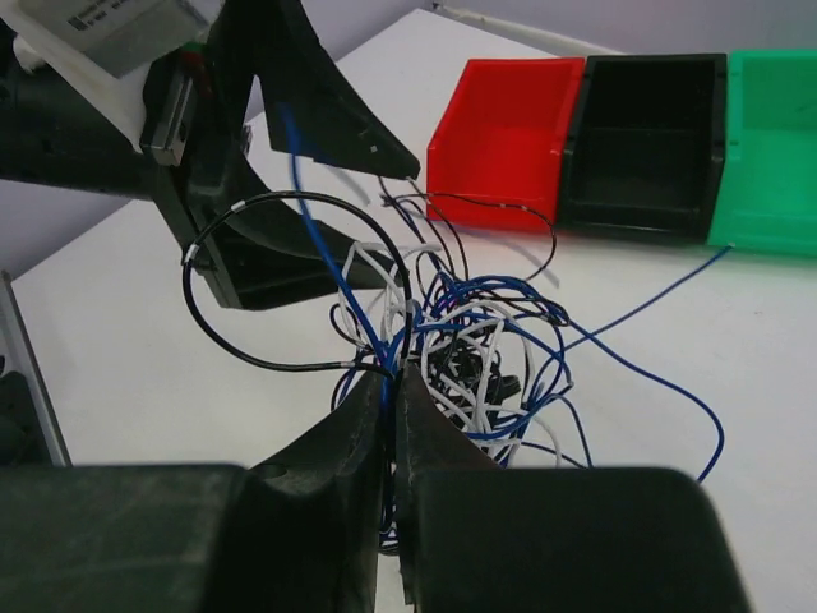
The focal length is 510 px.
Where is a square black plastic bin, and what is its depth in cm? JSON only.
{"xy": [642, 162], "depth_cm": 49.6}
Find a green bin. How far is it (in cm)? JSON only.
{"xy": [767, 198], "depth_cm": 43.6}
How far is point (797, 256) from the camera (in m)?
0.40
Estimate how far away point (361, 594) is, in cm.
7.3
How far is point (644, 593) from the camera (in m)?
0.03
